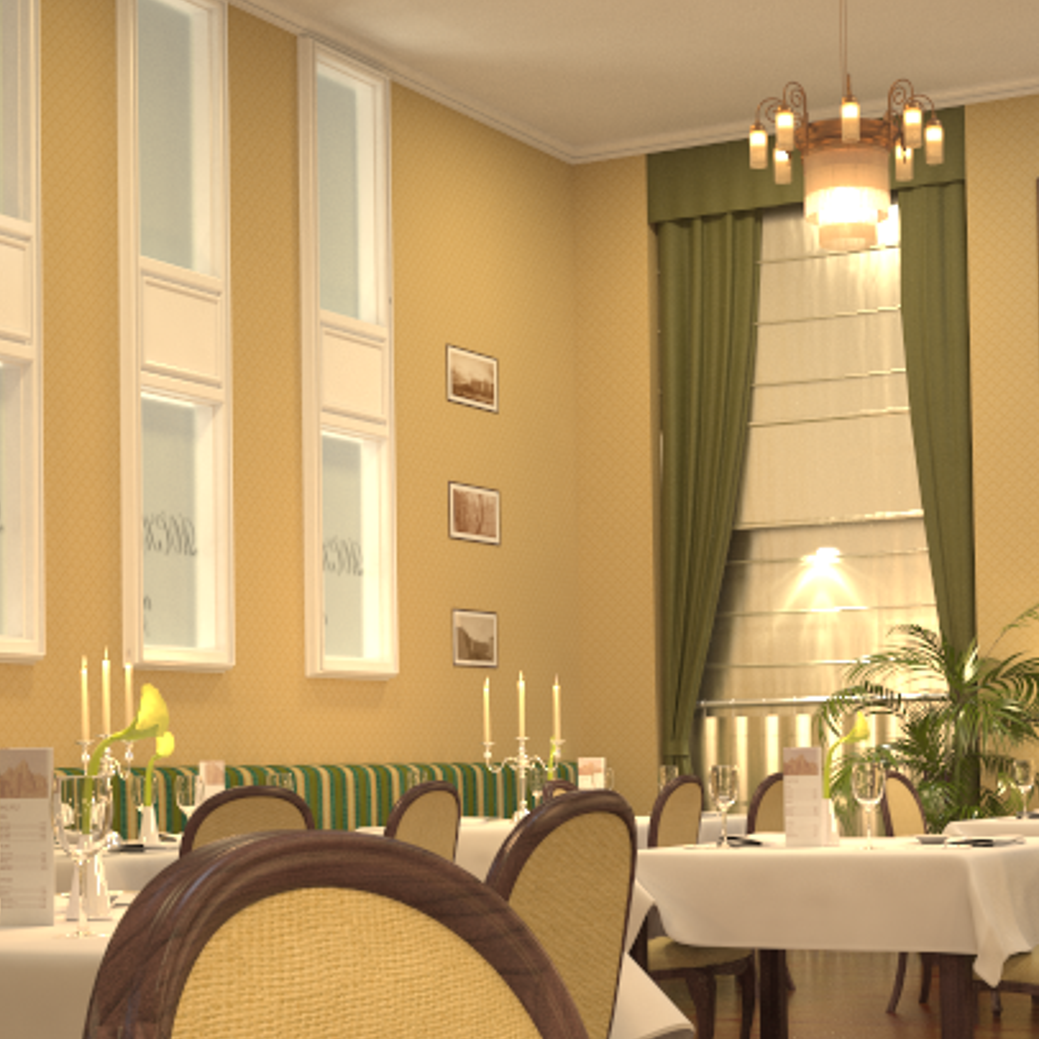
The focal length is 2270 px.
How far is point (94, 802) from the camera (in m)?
3.577
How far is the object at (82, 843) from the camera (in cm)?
324.5
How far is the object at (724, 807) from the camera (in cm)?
628.7
